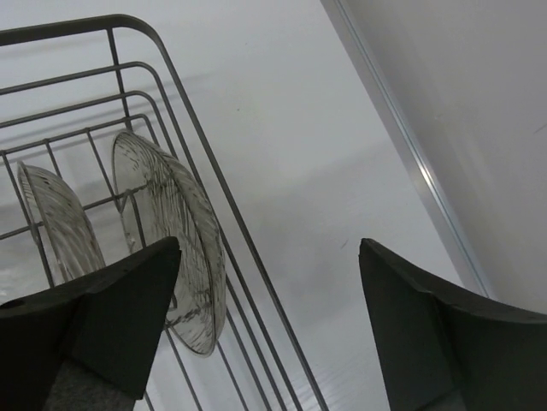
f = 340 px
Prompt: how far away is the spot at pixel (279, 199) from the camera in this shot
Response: 12.9 in

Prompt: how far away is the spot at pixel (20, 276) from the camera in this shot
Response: 9.9 in

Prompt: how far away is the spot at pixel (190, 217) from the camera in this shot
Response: 6.8 in

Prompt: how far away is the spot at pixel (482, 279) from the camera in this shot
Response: 15.7 in

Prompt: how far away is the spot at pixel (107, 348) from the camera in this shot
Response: 3.5 in

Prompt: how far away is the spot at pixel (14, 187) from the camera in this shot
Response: 10.3 in

